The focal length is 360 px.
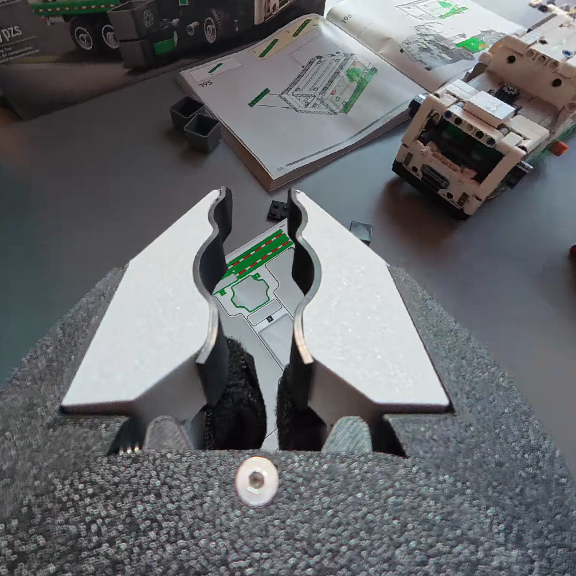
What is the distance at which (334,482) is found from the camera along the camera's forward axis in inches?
2.17

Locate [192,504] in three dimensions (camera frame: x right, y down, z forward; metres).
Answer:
(-0.013, 0.028, 0.052)

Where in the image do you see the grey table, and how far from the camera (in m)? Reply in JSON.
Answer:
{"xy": [95, 176], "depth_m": 0.280}

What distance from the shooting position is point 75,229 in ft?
0.851

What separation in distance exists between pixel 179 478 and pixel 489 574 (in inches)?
1.55

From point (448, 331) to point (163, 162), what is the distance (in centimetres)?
27.8

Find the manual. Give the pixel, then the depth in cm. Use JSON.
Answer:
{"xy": [302, 89], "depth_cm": 32.7}

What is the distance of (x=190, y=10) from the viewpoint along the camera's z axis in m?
0.300

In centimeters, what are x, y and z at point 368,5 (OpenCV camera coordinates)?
(9.3, -32.9, 37.5)

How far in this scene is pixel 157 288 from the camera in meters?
0.087

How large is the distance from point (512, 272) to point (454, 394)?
0.234 metres

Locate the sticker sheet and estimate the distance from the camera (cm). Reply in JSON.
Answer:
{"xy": [253, 287], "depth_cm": 24.9}

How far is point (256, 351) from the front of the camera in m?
0.232

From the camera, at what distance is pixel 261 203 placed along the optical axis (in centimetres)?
27.8

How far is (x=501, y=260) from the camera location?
269 millimetres

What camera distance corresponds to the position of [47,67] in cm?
27.3

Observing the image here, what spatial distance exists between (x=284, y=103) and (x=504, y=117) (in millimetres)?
186
